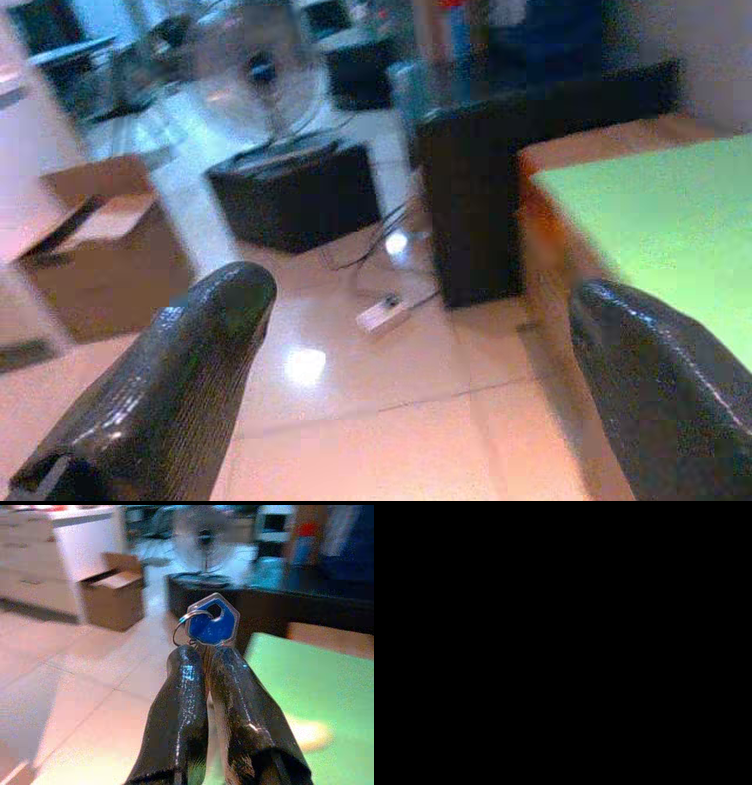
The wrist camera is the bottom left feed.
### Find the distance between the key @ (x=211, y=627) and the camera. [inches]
4.1 inches

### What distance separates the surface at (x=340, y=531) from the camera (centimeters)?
85.2 centimeters

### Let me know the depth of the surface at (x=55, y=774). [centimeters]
84.1 centimeters

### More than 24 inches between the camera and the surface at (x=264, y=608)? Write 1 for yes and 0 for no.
1

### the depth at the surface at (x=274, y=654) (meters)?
0.501 meters

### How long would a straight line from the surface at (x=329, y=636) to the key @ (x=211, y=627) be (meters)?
0.824 meters

